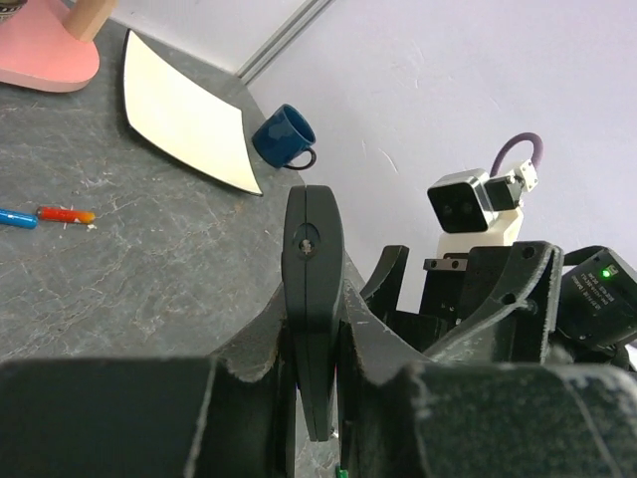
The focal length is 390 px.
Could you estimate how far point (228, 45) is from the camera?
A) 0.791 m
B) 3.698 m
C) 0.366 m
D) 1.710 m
A
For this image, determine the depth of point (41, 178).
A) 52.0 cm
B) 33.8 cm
B
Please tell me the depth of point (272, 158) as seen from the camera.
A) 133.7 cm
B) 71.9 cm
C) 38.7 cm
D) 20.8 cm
B
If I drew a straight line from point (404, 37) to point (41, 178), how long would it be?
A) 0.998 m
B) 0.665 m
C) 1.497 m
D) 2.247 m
B
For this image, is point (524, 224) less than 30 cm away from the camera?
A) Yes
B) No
B
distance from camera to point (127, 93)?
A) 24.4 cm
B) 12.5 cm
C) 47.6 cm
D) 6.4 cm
C
